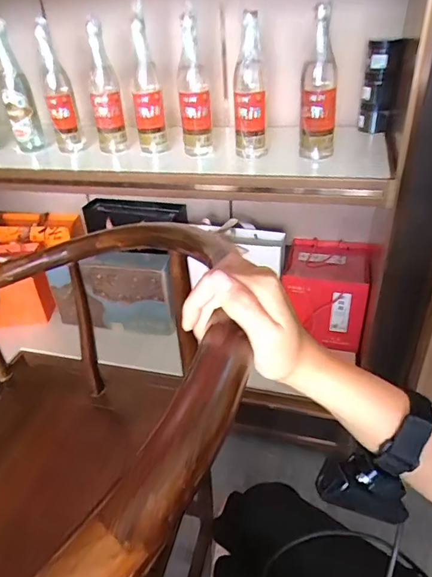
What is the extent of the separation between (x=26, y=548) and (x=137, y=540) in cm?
75.5

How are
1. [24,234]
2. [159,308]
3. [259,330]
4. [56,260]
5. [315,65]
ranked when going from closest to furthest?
1. [259,330]
2. [56,260]
3. [315,65]
4. [159,308]
5. [24,234]

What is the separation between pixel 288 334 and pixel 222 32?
97.5 centimetres

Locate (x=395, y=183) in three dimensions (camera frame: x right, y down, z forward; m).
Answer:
(0.320, -0.187, 0.765)

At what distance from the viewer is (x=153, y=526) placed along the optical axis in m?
0.201

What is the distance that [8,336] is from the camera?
1.330 m

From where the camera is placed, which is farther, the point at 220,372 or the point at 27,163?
the point at 27,163

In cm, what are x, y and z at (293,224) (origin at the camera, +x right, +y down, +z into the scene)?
(22.1, -18.4, 122.6)

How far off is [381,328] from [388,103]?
22.49 inches

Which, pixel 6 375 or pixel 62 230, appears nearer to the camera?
pixel 6 375

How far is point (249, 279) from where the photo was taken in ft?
0.980

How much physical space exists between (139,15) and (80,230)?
767 millimetres

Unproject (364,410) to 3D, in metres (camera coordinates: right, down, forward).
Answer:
(0.113, 0.092, 0.328)

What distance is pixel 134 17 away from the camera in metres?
0.829

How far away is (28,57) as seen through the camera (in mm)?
923

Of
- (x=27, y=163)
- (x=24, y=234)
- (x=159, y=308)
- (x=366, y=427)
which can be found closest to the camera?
(x=366, y=427)

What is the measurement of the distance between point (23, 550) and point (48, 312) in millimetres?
681

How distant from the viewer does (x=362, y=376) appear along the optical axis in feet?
1.103

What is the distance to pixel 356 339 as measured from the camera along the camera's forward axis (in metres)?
1.152

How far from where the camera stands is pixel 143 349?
1334mm

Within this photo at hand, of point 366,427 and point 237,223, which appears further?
point 237,223

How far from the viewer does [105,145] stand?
1004 mm

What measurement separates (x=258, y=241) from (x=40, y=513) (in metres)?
0.791
